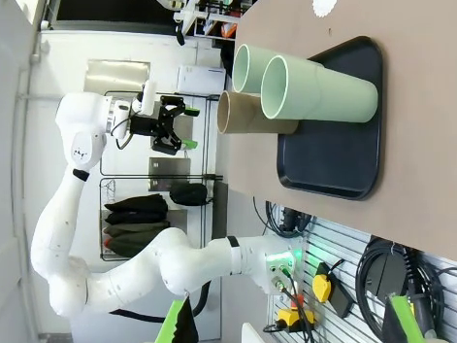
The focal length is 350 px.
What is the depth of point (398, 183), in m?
0.466
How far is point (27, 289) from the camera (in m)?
3.425
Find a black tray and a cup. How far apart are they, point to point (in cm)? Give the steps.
Black tray: pixel (331, 158), depth ≈ 61.3 cm
Cup: pixel (301, 88), depth ≈ 42.6 cm
Gap across the image ≈ 9.1 cm
Depth gap = 61.3 − 42.6 = 18.7 cm
Distance = √(gap across the image² + depth gap²) = √(9.1² + 18.7²) = 20.8 cm
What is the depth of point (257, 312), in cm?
334.2
